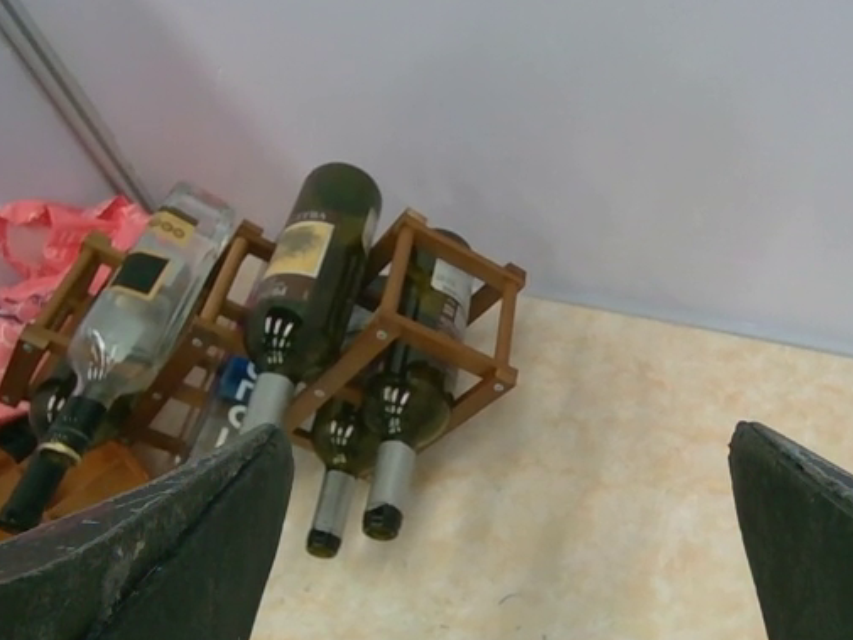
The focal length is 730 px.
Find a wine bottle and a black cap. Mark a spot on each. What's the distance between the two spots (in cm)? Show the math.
Wine bottle: pixel (304, 296), depth ≈ 54.8 cm
Black cap: pixel (384, 517), depth ≈ 52.2 cm
Offset in the image plane ≈ 17.2 cm
Depth offset = 54.8 - 52.2 = 2.6 cm
Straight-line distance = sqrt(offset in the image plane^2 + depth offset^2) = sqrt(17.2^2 + 2.6^2) = 17.4 cm
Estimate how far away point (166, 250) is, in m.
0.626
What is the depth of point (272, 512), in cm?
13.5
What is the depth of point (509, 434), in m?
0.744
